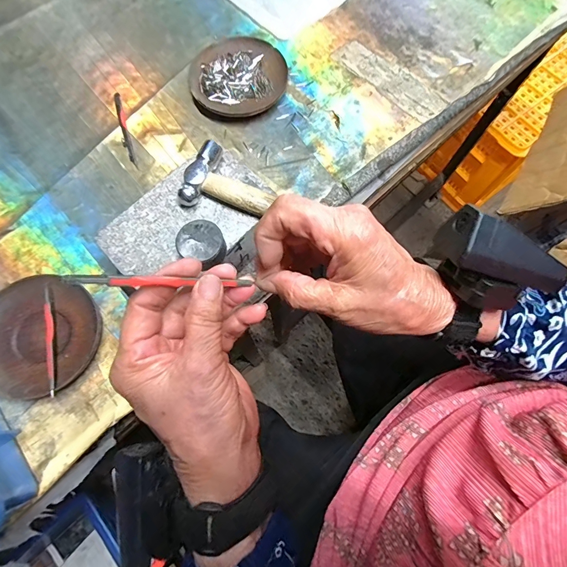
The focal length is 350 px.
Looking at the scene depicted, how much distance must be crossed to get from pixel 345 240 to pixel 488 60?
43.2 centimetres

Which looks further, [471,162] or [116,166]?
[471,162]

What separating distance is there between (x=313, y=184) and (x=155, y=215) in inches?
6.77

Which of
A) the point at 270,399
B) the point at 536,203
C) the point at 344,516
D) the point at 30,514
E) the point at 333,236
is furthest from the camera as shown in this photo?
the point at 270,399

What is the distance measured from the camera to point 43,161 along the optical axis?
1.297ft

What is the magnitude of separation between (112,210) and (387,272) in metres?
0.318

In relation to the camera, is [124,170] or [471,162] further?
[471,162]

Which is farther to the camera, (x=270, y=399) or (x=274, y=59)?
(x=270, y=399)

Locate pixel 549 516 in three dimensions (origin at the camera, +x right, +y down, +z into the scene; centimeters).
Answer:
(12.1, 10.5, 15.8)

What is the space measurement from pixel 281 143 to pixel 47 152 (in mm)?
268

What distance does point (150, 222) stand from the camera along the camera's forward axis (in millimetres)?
309

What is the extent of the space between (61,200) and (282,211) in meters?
0.314

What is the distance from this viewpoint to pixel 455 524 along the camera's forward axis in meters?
0.188

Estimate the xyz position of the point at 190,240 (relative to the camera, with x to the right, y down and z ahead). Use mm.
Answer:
(-75, -35, 281)

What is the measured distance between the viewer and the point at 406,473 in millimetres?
255

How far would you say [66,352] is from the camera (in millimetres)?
326

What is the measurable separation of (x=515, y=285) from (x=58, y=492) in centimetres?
39.6

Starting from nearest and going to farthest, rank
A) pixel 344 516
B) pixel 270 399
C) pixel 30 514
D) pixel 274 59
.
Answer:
1. pixel 344 516
2. pixel 30 514
3. pixel 274 59
4. pixel 270 399

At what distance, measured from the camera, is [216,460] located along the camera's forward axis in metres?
0.178

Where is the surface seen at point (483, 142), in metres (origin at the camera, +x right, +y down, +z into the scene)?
(0.460, -0.324, 0.803)

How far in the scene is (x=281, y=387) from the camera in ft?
2.770

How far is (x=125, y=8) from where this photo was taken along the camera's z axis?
0.470m

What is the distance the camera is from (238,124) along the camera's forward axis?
1.350ft
